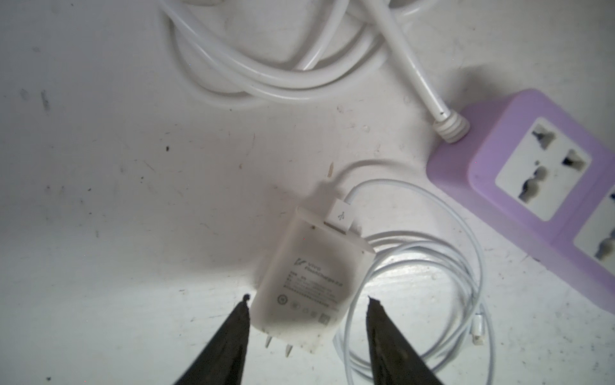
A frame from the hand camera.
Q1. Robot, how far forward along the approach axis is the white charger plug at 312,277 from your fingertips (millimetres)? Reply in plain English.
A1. The fingertips would draw level with the white charger plug at 312,277 after a forward move of 15 mm.

